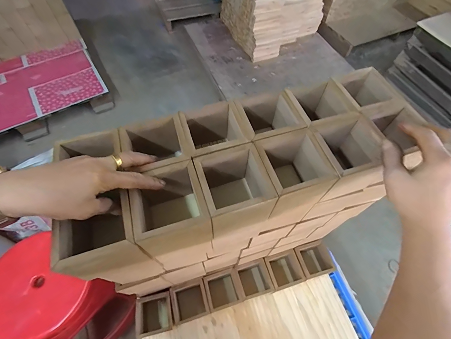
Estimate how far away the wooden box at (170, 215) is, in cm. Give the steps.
Edges: (170, 164), (170, 270)
Real span ≈ 14.8 cm
Span in the image = 270 − 164 = 106 px
Focal length ≈ 250 px
Distance = focal length × real span ÷ span in the image = 250 × 14.8 ÷ 106 = 34.9 cm
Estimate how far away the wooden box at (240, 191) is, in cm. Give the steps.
Edges: (227, 149), (249, 236)
Real span ≈ 13.0 cm
Span in the image = √((249 − 227)² + (236 − 149)²) = 90 px
Distance = focal length × real span ÷ span in the image = 250 × 13.0 ÷ 90 = 36.1 cm
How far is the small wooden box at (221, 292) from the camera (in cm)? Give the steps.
Edges: (206, 294), (240, 282)
Real span ≈ 10.1 cm
Span in the image = √((240 − 206)² + (294 − 282)²) = 36 px
Distance = focal length × real span ÷ span in the image = 250 × 10.1 ÷ 36 = 70.1 cm
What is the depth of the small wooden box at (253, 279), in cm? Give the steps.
Edges: (249, 262), (260, 295)
Real span ≈ 9.7 cm
Span in the image = √((260 − 249)² + (295 − 262)²) = 35 px
Distance = focal length × real span ÷ span in the image = 250 × 9.7 ÷ 35 = 69.3 cm
